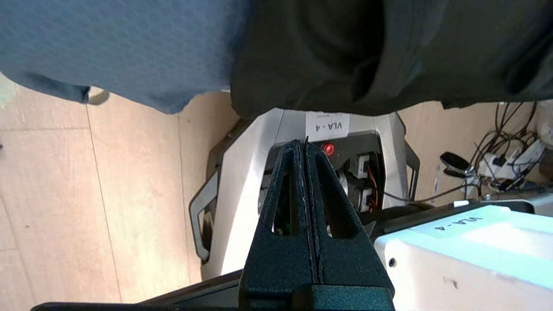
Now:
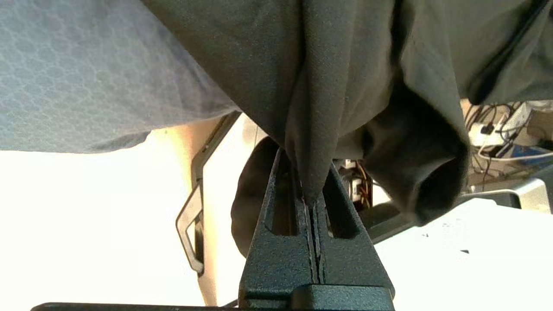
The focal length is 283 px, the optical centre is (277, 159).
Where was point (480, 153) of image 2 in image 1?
[490, 184]
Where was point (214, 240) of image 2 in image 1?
[223, 227]
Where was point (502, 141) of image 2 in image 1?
[513, 175]
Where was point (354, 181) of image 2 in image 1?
[365, 191]
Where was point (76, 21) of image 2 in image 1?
out of view
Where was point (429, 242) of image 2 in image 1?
[444, 235]
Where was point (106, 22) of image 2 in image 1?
out of view
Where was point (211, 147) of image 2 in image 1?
[234, 135]
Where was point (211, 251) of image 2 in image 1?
[219, 238]
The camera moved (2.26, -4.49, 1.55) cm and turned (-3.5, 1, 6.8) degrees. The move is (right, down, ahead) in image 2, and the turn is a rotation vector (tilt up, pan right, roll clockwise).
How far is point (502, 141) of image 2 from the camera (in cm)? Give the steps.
Same point in image 1: (513, 175)
Lens distortion: small
Without the rotation = (513, 175) rotated by (3.5, -1, -6.8) degrees = (504, 130)
Parallax in y = 130 - 141 = -11 px
Pixels from centre = 130 - 159 = -29 px
Depth = (focal length · move down - pixels from centre · move ahead) / parallax = (283 · (-4.49) - (-29) · 1.55) / (-11) = (-1270.67 - (-44.95)) / (-11) = -1225.72 / (-11) = 111.4 cm
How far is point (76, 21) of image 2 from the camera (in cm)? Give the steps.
Same point in image 1: out of view, so can't triangulate
Depth ≈ 12.3 cm
